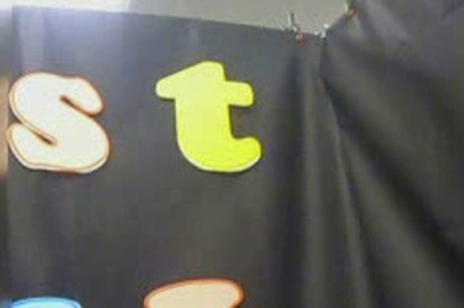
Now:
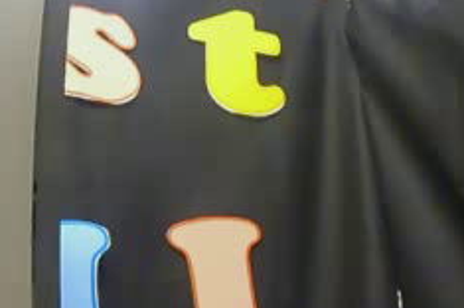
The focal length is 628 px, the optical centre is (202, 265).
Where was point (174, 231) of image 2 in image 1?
[152, 299]
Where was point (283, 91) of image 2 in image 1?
[258, 143]
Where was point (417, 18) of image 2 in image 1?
[388, 53]
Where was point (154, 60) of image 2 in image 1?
[123, 122]
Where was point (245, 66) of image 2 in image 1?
[217, 119]
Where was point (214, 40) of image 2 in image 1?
[183, 95]
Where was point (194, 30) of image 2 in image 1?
[162, 87]
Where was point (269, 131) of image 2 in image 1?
[246, 186]
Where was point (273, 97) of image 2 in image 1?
[248, 150]
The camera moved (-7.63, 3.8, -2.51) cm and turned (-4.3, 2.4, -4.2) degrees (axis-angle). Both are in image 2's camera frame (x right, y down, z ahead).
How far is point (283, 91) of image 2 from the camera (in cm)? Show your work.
In image 1: (258, 143)
Lens distortion: too large to triangulate
Depth ≈ 112.5 cm
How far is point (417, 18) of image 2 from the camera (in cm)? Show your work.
In image 1: (388, 53)
Lens distortion: too large to triangulate
Depth ≈ 100.7 cm
